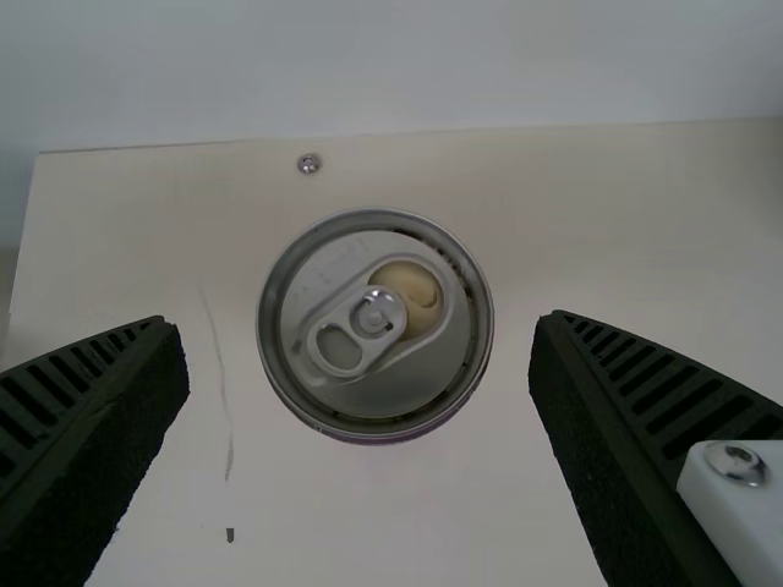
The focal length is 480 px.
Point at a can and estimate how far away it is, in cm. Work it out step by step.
Pixel: (376, 312)
Edge pixels: (257, 325), (493, 325)
Span in the image = 493 - 257 = 236 px
True span ≈ 5.4 cm
Distance from the camera = focal length × true span / span in the image = 480 × 5.4 / 236 = 11.0 cm
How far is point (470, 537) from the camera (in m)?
0.233
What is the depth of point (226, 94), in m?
0.251
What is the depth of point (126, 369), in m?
0.094
